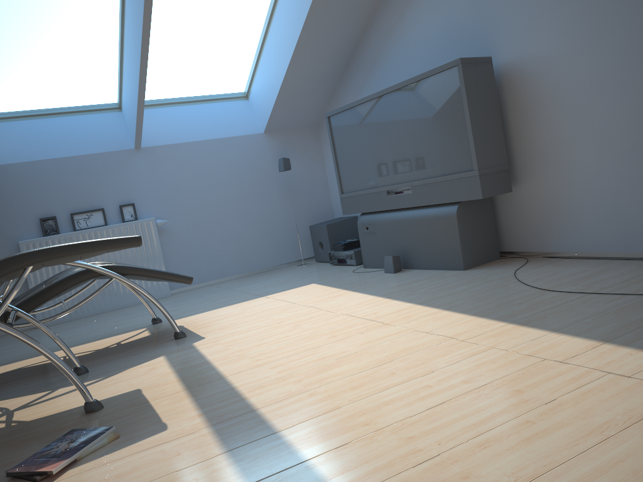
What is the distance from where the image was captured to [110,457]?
5.99ft

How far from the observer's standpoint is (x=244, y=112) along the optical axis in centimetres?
619

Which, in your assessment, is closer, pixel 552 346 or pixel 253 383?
pixel 552 346

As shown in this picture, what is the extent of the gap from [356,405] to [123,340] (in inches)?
93.1

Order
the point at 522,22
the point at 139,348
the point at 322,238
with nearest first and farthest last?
the point at 139,348
the point at 522,22
the point at 322,238

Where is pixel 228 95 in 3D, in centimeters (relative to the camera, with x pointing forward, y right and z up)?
(623, -104, 163)

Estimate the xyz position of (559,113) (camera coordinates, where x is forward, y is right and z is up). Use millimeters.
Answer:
(3591, 1533, 824)

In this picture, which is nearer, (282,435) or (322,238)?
(282,435)

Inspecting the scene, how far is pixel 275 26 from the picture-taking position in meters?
5.34

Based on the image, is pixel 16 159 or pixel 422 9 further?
pixel 16 159

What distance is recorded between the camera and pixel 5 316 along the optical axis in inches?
122

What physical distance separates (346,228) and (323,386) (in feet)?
12.4

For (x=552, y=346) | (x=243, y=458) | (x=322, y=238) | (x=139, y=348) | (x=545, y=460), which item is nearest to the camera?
(x=545, y=460)

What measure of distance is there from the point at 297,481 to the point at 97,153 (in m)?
4.66

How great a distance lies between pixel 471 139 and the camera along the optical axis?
3751mm

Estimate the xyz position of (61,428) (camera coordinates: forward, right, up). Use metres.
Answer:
(2.21, -1.03, -0.74)

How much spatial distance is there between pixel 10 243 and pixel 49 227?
35 centimetres

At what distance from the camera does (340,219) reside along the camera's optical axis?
232 inches

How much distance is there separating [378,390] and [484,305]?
1.13 metres

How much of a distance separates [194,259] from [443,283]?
2.97 meters

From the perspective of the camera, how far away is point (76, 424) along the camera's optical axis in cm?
222

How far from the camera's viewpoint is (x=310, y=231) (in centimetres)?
609

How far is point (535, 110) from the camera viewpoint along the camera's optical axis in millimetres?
3748
